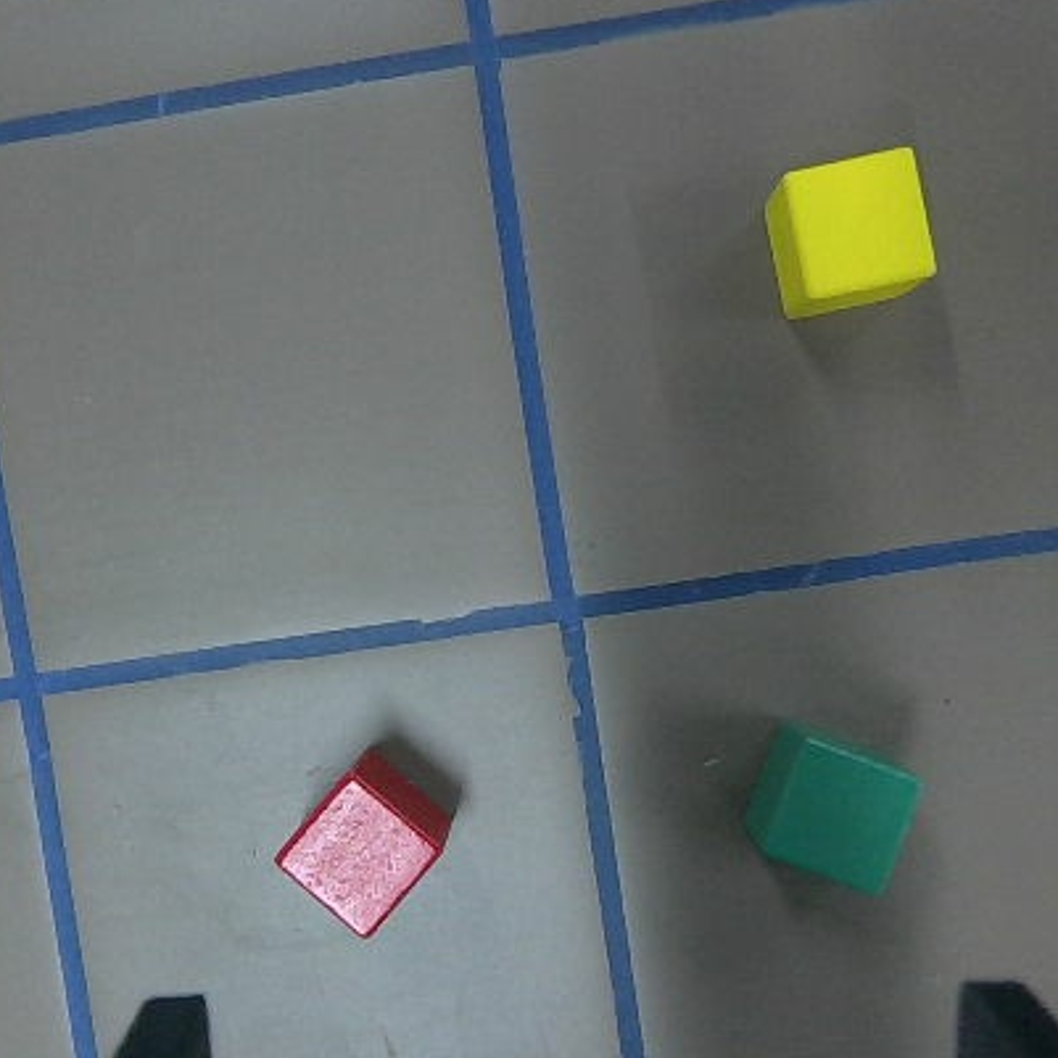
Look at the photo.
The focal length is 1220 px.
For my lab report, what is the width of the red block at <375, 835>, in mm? 58
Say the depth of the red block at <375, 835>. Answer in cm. 48
